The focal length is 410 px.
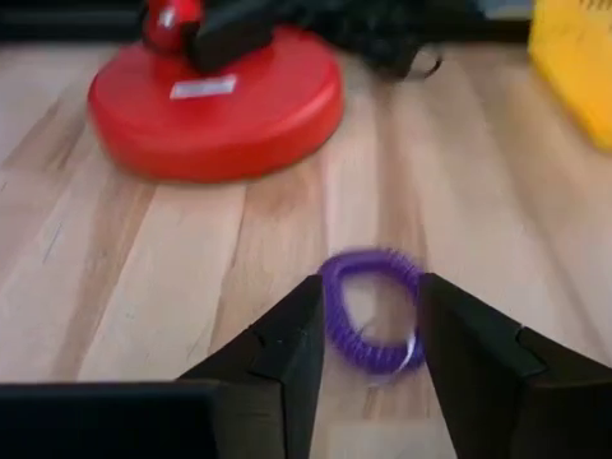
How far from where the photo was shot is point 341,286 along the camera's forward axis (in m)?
0.17

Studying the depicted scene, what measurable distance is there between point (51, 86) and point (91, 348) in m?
0.22

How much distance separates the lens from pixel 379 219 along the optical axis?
0.19 m

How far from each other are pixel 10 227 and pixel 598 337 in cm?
25.4

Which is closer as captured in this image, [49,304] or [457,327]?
[457,327]

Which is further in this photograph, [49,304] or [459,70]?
[459,70]

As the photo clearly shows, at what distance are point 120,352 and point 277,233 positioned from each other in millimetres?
77

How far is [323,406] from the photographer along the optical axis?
13.7 centimetres

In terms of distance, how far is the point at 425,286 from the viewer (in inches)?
3.95

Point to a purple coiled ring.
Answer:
(374, 313)

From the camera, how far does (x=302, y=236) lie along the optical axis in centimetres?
18.7

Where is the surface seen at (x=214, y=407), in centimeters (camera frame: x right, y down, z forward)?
(-0.7, 1.5, 3.5)

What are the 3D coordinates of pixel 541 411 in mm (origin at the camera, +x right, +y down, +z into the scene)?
(32, 24, 53)

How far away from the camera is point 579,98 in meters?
0.23

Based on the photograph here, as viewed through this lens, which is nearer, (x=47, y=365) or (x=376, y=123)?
(x=47, y=365)

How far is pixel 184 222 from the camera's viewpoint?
0.20m

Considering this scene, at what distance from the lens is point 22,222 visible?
0.20m

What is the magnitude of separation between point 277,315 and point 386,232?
4.52 inches
